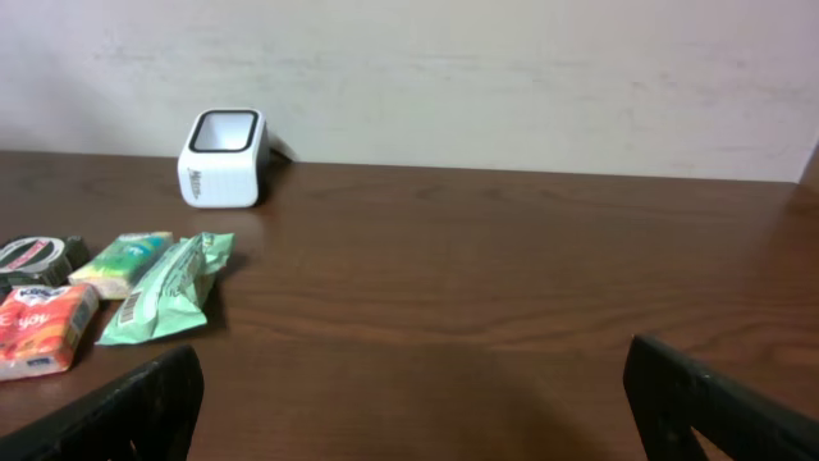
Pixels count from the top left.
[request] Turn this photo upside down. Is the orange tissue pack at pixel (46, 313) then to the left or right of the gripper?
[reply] right
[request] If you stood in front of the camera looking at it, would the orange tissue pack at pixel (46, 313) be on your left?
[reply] no
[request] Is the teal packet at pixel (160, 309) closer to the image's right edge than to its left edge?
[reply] no
